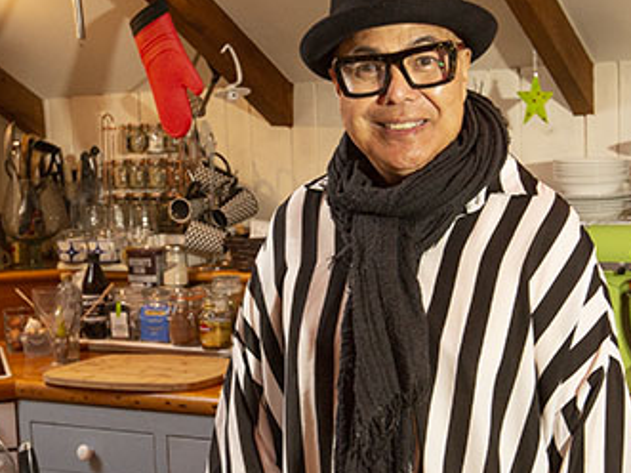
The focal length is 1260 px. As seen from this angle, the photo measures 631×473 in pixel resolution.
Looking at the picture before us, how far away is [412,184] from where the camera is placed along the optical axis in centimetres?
165

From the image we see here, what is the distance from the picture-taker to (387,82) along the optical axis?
1629 mm

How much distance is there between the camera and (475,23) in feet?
5.45

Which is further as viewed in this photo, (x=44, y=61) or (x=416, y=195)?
(x=44, y=61)

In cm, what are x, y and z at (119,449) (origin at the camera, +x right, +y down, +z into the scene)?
(-53, 57, 335)

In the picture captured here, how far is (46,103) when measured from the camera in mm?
4605

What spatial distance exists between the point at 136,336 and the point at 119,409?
1.78 ft

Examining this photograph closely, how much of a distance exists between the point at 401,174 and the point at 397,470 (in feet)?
1.30

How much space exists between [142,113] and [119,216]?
0.40 m

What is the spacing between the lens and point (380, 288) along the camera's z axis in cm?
166

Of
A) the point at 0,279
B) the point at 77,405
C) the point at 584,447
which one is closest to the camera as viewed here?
the point at 584,447

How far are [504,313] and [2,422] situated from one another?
2.19 m

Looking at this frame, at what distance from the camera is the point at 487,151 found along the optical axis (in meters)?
1.68

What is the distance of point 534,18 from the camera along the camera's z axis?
317cm

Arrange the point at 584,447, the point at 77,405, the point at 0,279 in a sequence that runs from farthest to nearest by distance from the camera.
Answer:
1. the point at 0,279
2. the point at 77,405
3. the point at 584,447

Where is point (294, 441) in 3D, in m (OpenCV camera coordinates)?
(-0.03, 0.29, 1.74)

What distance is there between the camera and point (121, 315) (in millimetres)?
3887

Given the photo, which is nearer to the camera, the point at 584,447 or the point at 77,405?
the point at 584,447

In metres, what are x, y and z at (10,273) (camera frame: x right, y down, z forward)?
(-1.02, 0.13, 4.24)

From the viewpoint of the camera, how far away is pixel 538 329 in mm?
1622

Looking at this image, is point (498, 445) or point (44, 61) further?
point (44, 61)

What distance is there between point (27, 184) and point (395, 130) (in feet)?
9.49

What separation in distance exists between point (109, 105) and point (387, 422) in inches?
119
